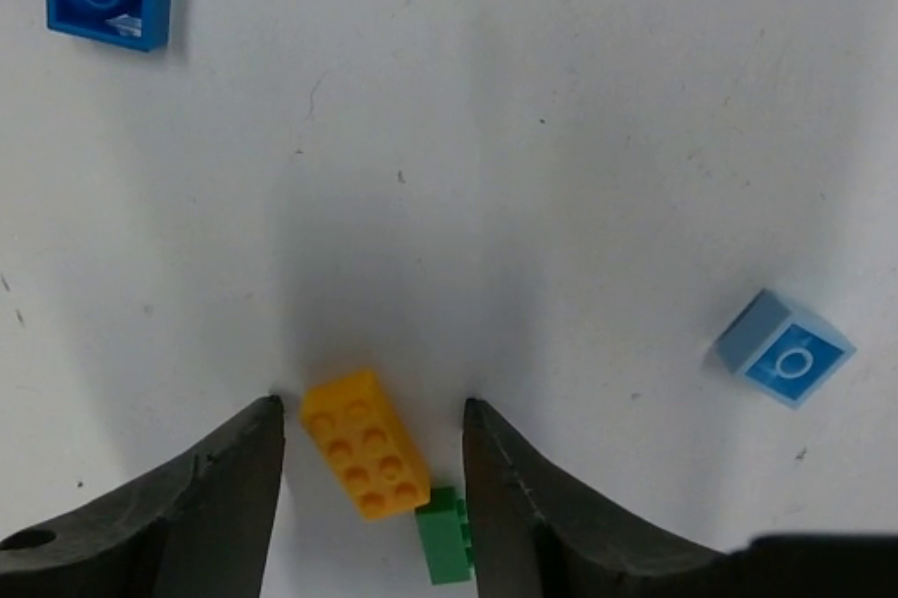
Operator: Asked to hand over the left-hand one of the two as seen in the picture, which would you give, the light blue lego seen at [782, 348] or the orange curved lego seen at [351, 420]?
Robot: the orange curved lego
Operator: Asked which side of the light blue lego seen at [782, 348] the orange curved lego seen at [351, 420] is on, which answer would be the truth, left or right?
Robot: left
